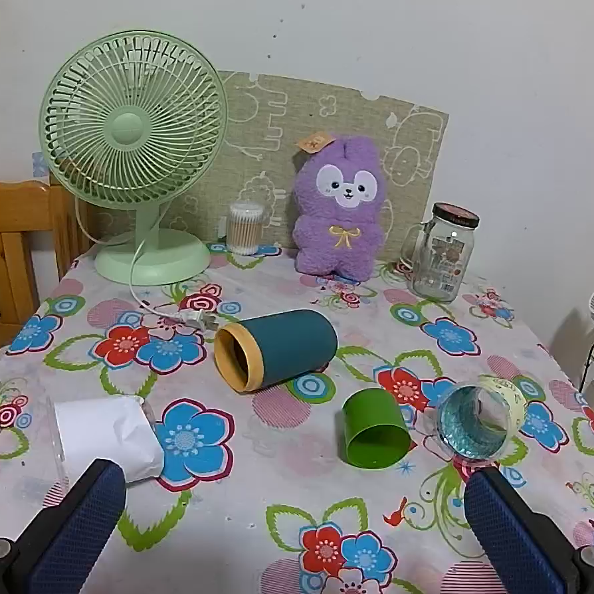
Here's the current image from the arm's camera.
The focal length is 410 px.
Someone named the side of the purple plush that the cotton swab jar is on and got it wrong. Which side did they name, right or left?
right
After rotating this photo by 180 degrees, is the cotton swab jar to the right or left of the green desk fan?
left
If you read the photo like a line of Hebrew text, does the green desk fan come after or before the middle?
after
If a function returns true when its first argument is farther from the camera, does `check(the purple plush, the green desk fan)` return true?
yes
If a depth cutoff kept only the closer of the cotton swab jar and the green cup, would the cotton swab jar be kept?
no
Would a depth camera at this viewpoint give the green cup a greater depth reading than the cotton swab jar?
no
